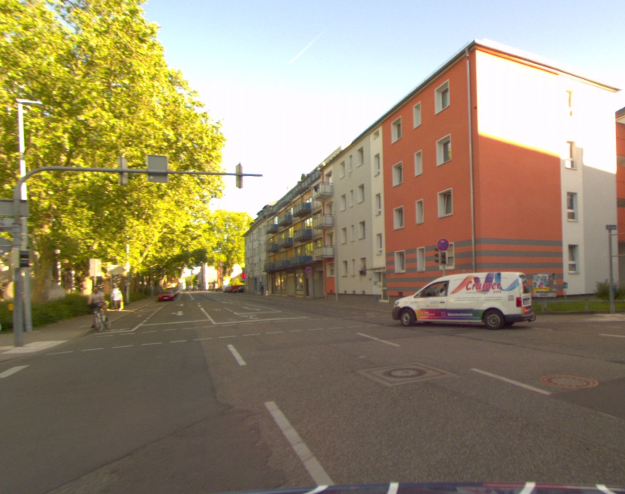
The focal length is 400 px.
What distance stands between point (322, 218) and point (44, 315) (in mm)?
21476

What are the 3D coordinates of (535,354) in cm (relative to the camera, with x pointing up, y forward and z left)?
(-227, 764, -473)

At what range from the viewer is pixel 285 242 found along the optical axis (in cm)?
5187

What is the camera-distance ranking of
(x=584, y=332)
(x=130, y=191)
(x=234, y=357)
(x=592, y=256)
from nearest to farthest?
1. (x=234, y=357)
2. (x=584, y=332)
3. (x=592, y=256)
4. (x=130, y=191)

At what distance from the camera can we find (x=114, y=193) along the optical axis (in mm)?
33051

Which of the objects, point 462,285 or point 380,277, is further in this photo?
point 380,277

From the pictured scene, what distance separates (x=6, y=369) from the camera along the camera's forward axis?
35.4 feet

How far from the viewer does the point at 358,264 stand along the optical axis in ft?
103

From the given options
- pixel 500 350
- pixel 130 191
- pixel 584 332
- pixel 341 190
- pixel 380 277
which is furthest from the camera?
pixel 341 190

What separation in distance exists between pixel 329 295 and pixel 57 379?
30.4 meters

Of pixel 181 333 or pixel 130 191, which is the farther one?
pixel 130 191

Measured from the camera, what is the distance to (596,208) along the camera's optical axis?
1962 cm

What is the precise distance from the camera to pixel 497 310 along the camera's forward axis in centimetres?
1117

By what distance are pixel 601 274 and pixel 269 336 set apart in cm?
1822

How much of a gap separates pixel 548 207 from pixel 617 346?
40.8 feet

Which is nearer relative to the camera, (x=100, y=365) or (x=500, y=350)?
(x=500, y=350)

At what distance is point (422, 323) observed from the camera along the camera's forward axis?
41.6ft

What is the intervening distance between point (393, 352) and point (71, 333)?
14.0 m

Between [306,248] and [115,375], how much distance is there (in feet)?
126

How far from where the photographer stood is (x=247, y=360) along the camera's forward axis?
9.27 meters

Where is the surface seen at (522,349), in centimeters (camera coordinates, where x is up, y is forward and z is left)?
(-234, 834, -483)

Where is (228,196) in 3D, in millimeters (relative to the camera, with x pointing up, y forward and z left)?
(2744, 24596, 4431)

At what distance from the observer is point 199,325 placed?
19.0 metres
